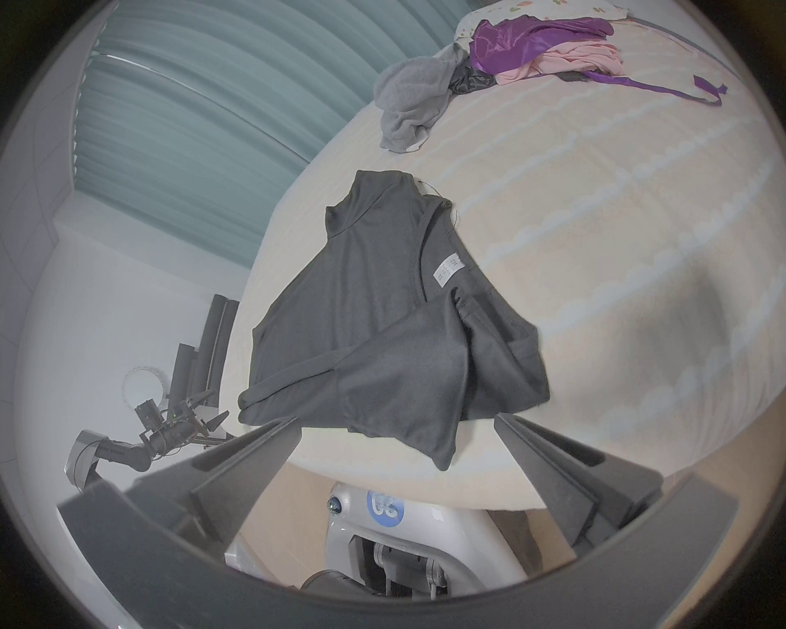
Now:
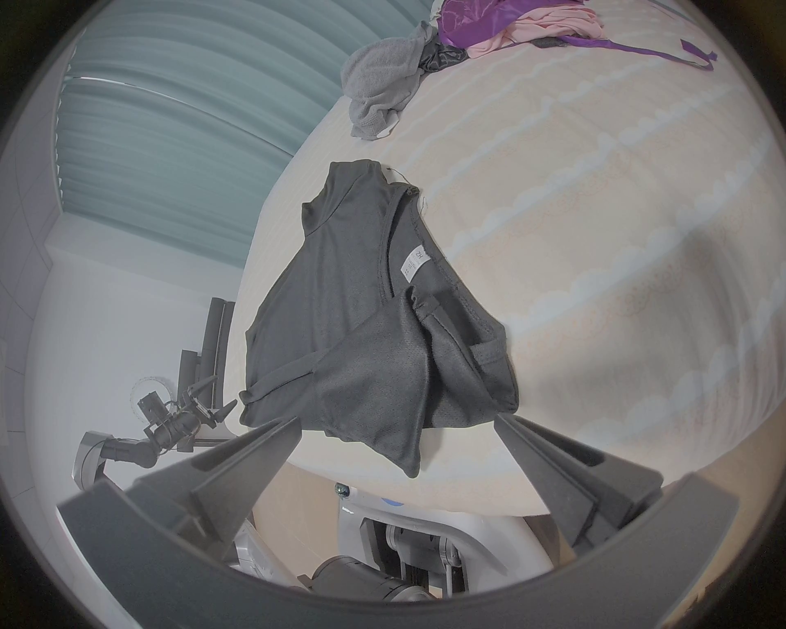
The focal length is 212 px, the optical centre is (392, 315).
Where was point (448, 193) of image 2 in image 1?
[480, 209]
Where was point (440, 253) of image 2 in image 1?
[474, 262]
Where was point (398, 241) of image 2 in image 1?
[430, 248]
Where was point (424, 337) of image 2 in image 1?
[465, 334]
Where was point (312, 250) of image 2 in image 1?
[334, 252]
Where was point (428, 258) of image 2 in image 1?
[462, 265]
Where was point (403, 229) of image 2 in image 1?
[436, 238]
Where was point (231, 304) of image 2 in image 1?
[234, 302]
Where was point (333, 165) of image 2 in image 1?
[359, 173]
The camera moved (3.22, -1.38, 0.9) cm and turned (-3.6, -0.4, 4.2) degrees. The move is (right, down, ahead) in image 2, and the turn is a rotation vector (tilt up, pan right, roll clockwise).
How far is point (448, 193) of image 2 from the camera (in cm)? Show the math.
Match in image 1: (480, 209)
Lens distortion: too large to triangulate
Depth ~ 18.0 cm
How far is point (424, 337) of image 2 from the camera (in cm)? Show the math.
Match in image 1: (465, 334)
Lens distortion: small
With the camera's turn undone = (465, 334) rotated by (3.6, 0.4, -4.2) degrees = (467, 315)
Parallax in x = 467 - 424 = 43 px
Pixels from centre = 467 - 392 = 75 px
Depth = (focal length * move right - pixels from centre * move ahead) / parallax = (212 * 3.22 - 75 * 0.9) / 43 = (682.64 - 67.5) / 43 = 615.14 / 43 = 14.3 cm
